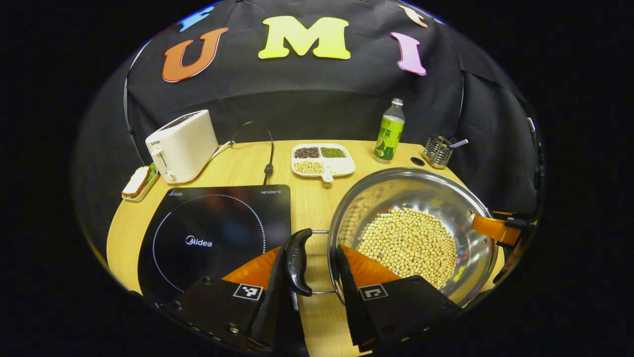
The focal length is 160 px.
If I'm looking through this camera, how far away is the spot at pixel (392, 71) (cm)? Maybe 41.2cm.
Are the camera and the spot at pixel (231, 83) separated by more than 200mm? Yes.
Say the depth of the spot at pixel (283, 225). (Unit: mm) The depth is 198mm.
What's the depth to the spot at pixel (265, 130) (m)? Close to 0.544m.
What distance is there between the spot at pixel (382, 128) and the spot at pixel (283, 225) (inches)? Somewhere around 12.9in.
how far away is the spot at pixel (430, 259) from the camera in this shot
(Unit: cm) Roughly 14.6cm from the viewpoint.
